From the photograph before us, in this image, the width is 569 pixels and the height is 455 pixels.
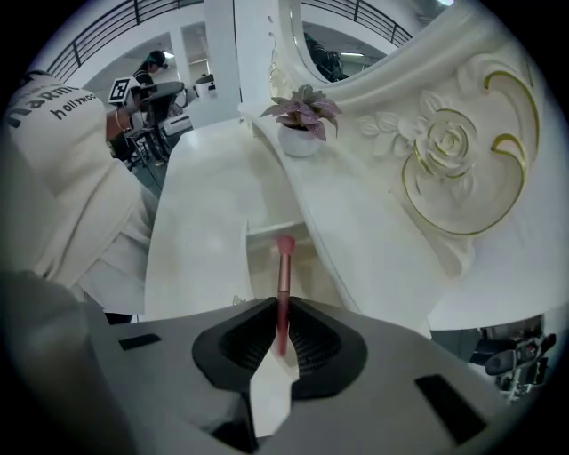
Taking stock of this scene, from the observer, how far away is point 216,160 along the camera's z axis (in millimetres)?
318

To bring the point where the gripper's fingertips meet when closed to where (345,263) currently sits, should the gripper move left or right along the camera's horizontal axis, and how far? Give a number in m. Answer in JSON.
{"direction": "right", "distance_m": 0.059}

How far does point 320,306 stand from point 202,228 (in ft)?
0.74

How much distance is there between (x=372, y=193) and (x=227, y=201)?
0.25m

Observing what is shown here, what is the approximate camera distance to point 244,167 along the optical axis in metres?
0.30

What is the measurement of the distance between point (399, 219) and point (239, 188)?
11.05 inches

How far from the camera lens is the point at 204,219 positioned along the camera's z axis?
0.23 meters

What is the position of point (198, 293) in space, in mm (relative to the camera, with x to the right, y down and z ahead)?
(-130, 95, 166)

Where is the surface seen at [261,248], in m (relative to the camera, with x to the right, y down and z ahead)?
(-0.036, 0.027, 0.190)

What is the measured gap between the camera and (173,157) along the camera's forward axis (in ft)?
1.11

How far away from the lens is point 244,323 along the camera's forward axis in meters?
0.06

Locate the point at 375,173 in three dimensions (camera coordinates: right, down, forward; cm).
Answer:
(13.1, -8.3, 16.7)

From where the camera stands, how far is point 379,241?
0.402 ft

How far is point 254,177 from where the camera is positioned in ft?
0.93

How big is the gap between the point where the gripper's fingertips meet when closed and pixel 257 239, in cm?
6.9

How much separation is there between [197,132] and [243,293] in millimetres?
643

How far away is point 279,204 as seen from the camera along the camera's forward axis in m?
0.25

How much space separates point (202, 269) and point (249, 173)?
0.22 meters

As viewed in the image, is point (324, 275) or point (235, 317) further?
point (324, 275)

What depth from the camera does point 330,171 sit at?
0.17m

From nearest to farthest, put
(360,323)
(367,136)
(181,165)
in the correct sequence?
(360,323) < (367,136) < (181,165)

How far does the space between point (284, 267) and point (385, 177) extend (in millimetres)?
180

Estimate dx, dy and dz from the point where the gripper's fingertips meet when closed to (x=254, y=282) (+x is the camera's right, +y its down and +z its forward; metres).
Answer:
(-0.036, 0.018, 0.065)

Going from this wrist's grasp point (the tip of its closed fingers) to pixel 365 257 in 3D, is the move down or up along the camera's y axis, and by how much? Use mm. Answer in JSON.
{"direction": "up", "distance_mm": 27}

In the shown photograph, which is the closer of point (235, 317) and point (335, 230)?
point (235, 317)

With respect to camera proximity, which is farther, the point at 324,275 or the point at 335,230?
the point at 324,275

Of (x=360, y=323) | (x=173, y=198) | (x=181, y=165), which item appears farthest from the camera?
(x=181, y=165)
